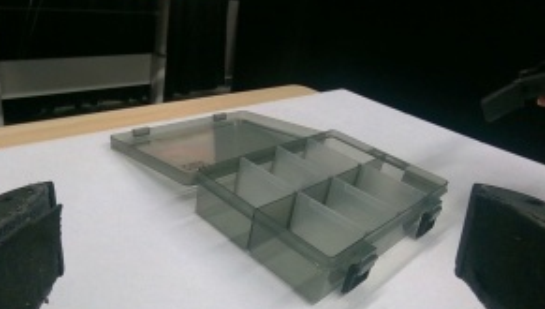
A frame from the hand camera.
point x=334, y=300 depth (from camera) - 0.278 metres
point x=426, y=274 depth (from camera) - 0.327 metres
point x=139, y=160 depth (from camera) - 0.374 metres
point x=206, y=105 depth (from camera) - 0.636 metres
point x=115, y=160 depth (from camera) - 0.383 metres
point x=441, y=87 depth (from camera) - 0.988 metres
